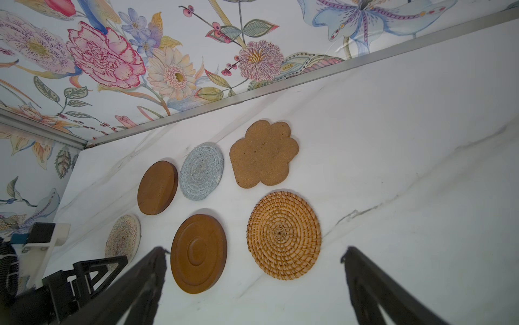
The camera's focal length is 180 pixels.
Input: How far must the fingertips go to be at the golden rattan coaster at 283,229?
Output: Measured from the fingertips, the golden rattan coaster at 283,229 is 17.1 centimetres away.
